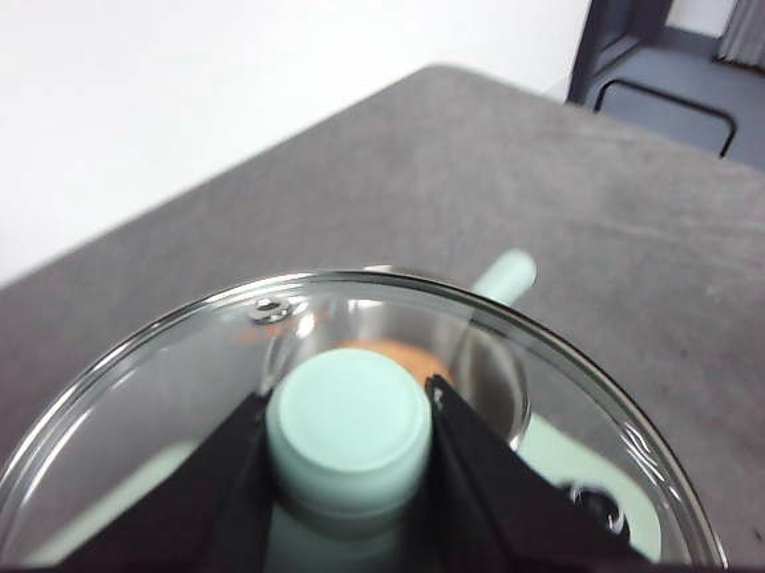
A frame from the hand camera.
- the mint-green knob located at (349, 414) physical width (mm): 28
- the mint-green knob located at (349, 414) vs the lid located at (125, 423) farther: lid
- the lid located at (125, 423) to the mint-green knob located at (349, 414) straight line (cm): 8.1
